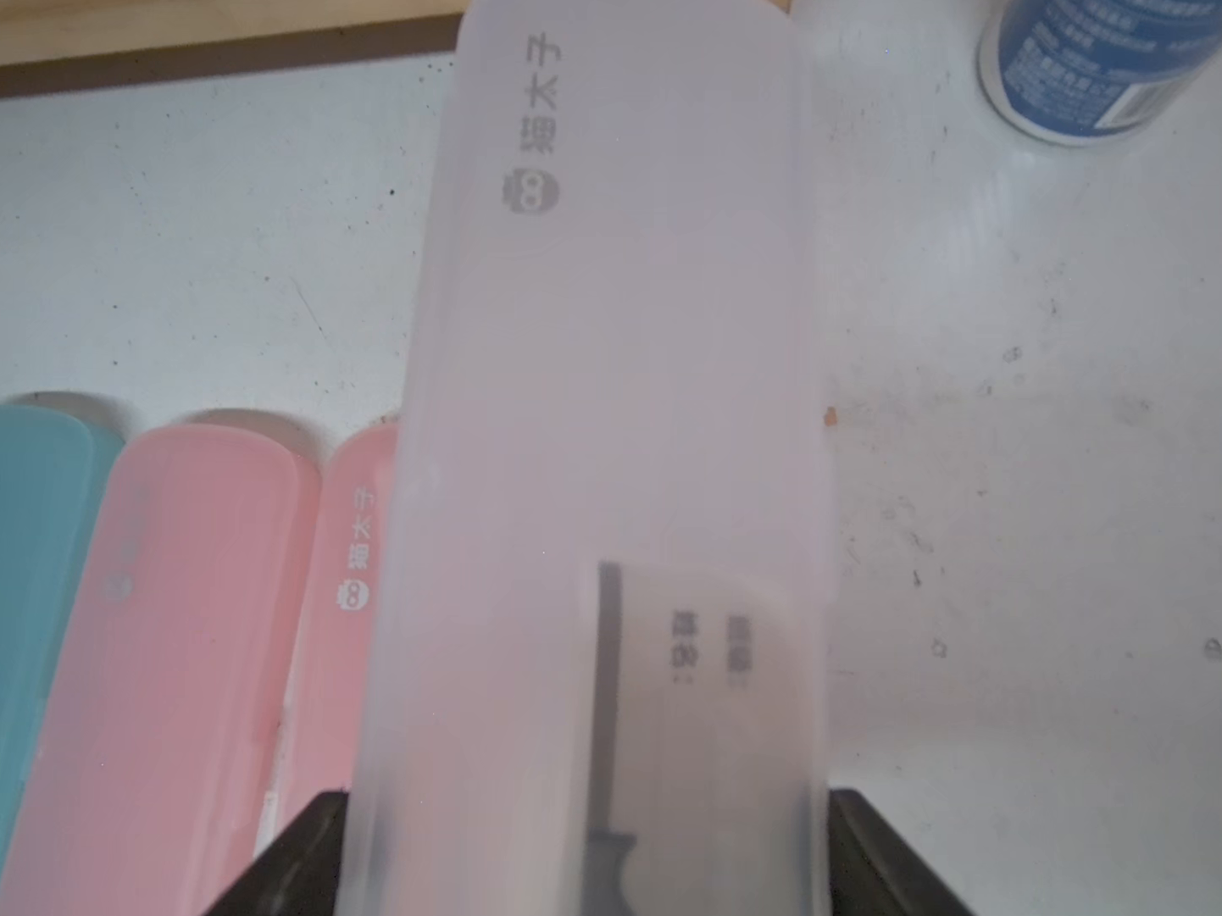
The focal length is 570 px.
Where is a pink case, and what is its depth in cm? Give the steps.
Location: (134, 838)
Opposite edges: (48, 703), (272, 762)
Apparent size = √((272 - 48)² + (762 - 703)²) = 232 px
True size ≈ 8.4 cm
Depth = focal length × true size / apparent size = 570 × 8.4 / 232 = 20.6 cm
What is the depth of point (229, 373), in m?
0.228
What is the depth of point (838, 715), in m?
0.179
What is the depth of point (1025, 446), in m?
0.188
